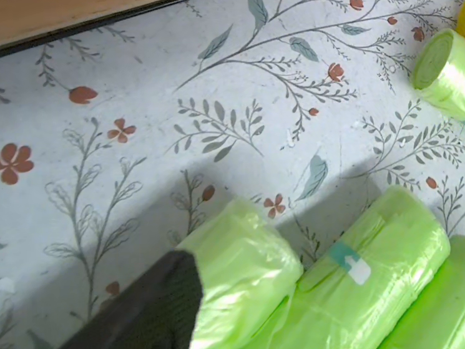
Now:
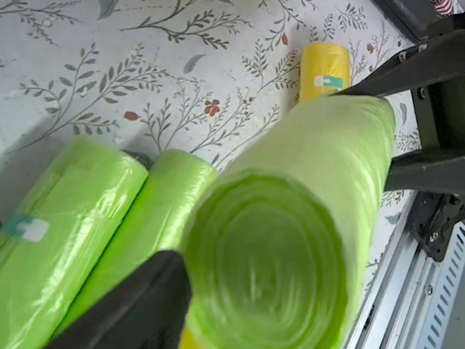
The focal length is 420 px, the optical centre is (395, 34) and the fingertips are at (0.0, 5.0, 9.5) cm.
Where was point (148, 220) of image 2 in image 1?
[440, 311]
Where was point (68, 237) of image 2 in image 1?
[382, 294]
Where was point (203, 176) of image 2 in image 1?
out of view
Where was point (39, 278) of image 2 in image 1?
[353, 326]
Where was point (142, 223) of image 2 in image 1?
[434, 311]
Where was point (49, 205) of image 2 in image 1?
[373, 249]
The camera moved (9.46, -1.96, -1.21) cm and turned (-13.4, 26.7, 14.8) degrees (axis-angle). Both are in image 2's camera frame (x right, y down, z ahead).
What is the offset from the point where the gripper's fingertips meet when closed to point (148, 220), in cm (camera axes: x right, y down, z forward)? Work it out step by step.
Same point in image 1: (440, 311)
Lens distortion: small
Without the rotation = (440, 311) rotated by (13.4, -26.7, -14.8) degrees = (299, 197)
Shift in x = 299 - 148 = 151 px
Pixels from centre = 299 - 395 = -96 px
Depth = (focal length * move right - pixels from centre * move ahead) / shift = (420 * 9.46 - (-96) * (-1.21)) / 151 = (3973.2 - 116.16) / 151 = 3857.04 / 151 = 25.5 cm
Right of the camera ~ -14.9 cm
Down from the camera ~ 10.6 cm
Offset = (right, down, depth) - fingertips = (-14.9, 10.6, 25.5) - (0.0, 5.0, 9.5) = (-14.9, 5.6, 16.0) cm
Is that point where the fingertips would close? no
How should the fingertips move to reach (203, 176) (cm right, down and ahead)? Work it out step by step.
Same point in image 1: out of view, so can't triangulate
Depth ~ 29.2 cm
Right of the camera ~ -13.3 cm
Down from the camera ~ 9.2 cm
Offset = (right, down, depth) - fingertips = (-13.3, 9.2, 29.2) - (0.0, 5.0, 9.5) = (-13.3, 4.2, 19.7) cm
Is that point where the fingertips would close? no
